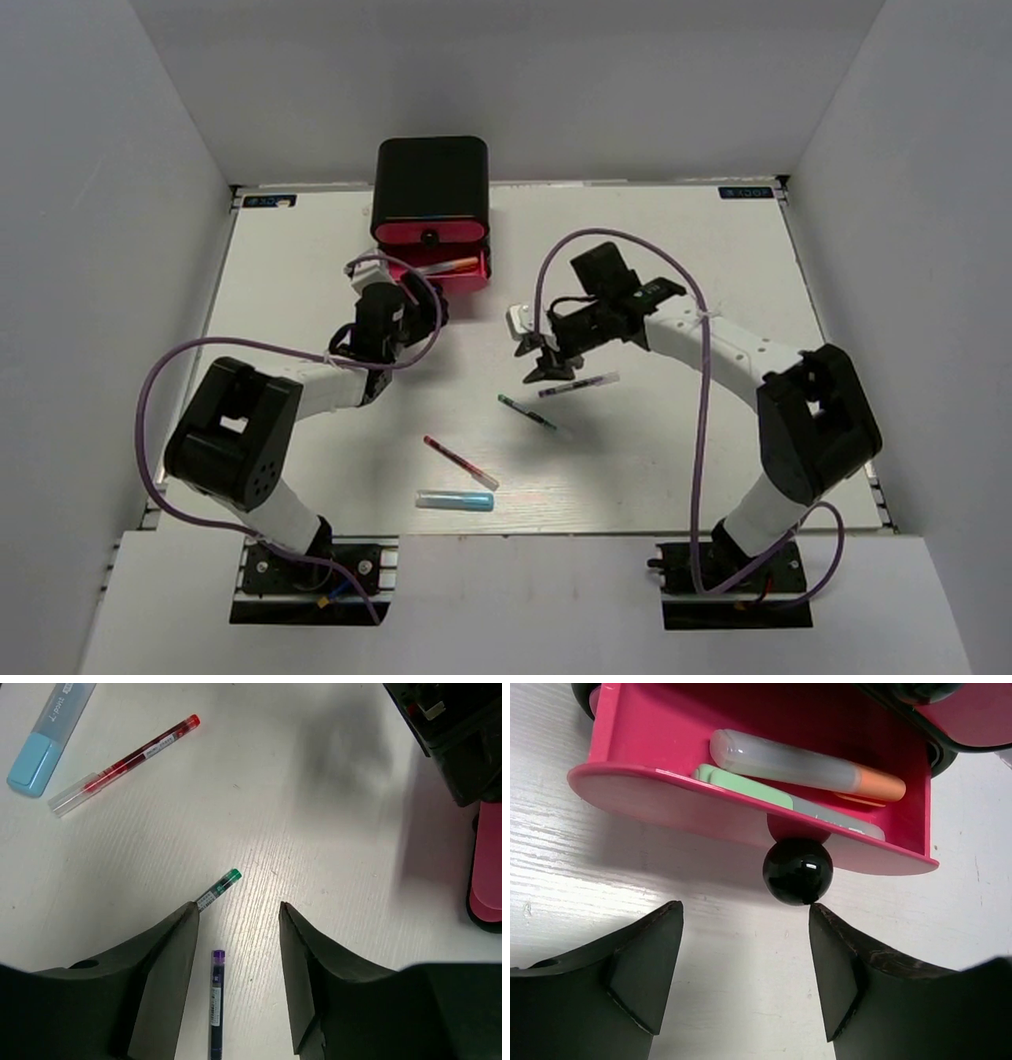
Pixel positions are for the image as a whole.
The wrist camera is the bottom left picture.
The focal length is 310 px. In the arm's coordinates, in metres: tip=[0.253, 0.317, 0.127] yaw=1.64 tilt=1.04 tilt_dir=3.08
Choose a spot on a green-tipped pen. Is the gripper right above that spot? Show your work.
Green-tipped pen: at (219, 887)
Where the gripper would land: (214, 912)
Offset right in the image ~ 0.002 m
Offset up in the image ~ 0.021 m
Image right, in the arm's axes = (cos(yaw), sin(yaw)) = (cos(1.64), sin(1.64)) = (-0.069, 0.998)
Image up, in the arm's axes = (-sin(yaw), cos(yaw)) = (-0.998, -0.069)
Move = offset right * image right + offset up * image up = 0.002 * (-0.069, 0.998) + 0.021 * (-0.998, -0.069) = (-0.021, 0.001) m
Goal = tip + move = (0.253, 0.317) + (-0.021, 0.001) = (0.232, 0.318) m
Distance to move = sqrt((-0.021)**2 + 0.001**2) = 0.021 m
Lined up (within 0.02 m)? 0.021 >= 0.02, so no
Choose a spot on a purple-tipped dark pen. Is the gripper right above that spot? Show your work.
Purple-tipped dark pen: at (215, 1001)
Where the gripper would land: (214, 912)
Offset right in the image ~ 0.002 m
Offset up in the image ~ -0.070 m
Image right, in the arm's axes = (cos(yaw), sin(yaw)) = (cos(1.64), sin(1.64)) = (-0.069, 0.998)
Image up, in the arm's axes = (-sin(yaw), cos(yaw)) = (-0.998, -0.069)
Move = offset right * image right + offset up * image up = 0.002 * (-0.069, 0.998) + (-0.070) * (-0.998, -0.069) = (0.070, 0.007) m
Goal = tip + move = (0.253, 0.317) + (0.070, 0.007) = (0.323, 0.324) m
Distance to move = sqrt(0.070**2 + 0.007**2) = 0.070 m
Lined up (within 0.02 m)? 0.070 >= 0.02, so no
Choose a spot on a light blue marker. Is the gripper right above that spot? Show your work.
Light blue marker: at (47, 734)
Where the gripper would land: (214, 912)
Offset right in the image ~ -0.134 m
Offset up in the image ~ 0.135 m
Image right, in the arm's axes = (cos(yaw), sin(yaw)) = (cos(1.64), sin(1.64)) = (-0.069, 0.998)
Image up, in the arm's axes = (-sin(yaw), cos(yaw)) = (-0.998, -0.069)
Move = offset right * image right + offset up * image up = -0.134 * (-0.069, 0.998) + 0.135 * (-0.998, -0.069) = (-0.125, -0.143) m
Goal = tip + move = (0.253, 0.317) + (-0.125, -0.143) = (0.128, 0.174) m
Distance to move = sqrt((-0.125)**2 + (-0.143)**2) = 0.190 m
Lined up (within 0.02 m)? 0.190 >= 0.02, so no
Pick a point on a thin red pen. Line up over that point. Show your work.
Thin red pen: at (126, 762)
Where the gripper would land: (214, 912)
Offset right in the image ~ -0.077 m
Offset up in the image ~ 0.122 m
Image right, in the arm's axes = (cos(yaw), sin(yaw)) = (cos(1.64), sin(1.64)) = (-0.069, 0.998)
Image up, in the arm's axes = (-sin(yaw), cos(yaw)) = (-0.998, -0.069)
Move = offset right * image right + offset up * image up = -0.077 * (-0.069, 0.998) + 0.122 * (-0.998, -0.069) = (-0.116, -0.085) m
Goal = tip + move = (0.253, 0.317) + (-0.116, -0.085) = (0.137, 0.232) m
Distance to move = sqrt((-0.116)**2 + (-0.085)**2) = 0.144 m
Lined up before moving (within 0.02 m)? 0.144 >= 0.02, so no
